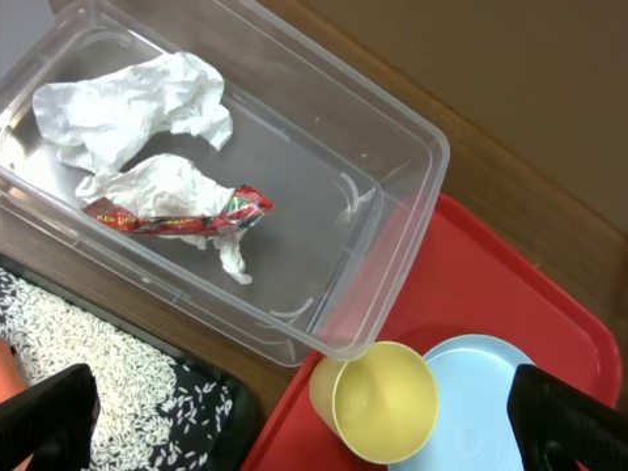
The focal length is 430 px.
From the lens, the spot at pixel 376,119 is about three hundred twenty-four millimetres away.
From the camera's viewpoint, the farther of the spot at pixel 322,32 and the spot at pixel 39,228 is the spot at pixel 322,32.
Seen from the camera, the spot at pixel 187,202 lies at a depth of three hundred nine millimetres.
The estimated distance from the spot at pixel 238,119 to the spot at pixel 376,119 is one hundred twenty-six millimetres.
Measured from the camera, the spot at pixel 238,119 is three hundred seventy-six millimetres away.
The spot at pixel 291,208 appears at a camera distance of three hundred seventy-four millimetres.
